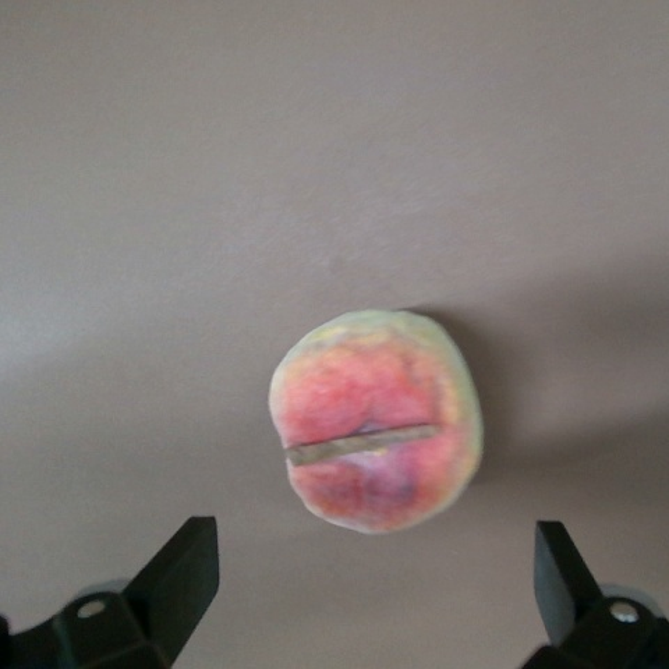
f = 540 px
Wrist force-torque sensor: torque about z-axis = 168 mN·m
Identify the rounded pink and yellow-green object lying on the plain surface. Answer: It looks like a peach, possibly an artificial one.
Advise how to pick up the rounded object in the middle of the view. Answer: Grip its sides gently, without squeezing hard.
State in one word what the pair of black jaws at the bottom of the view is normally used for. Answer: Gripping
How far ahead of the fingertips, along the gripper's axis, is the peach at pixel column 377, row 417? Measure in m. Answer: ~0.016 metres
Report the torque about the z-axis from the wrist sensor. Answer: 168 mN·m
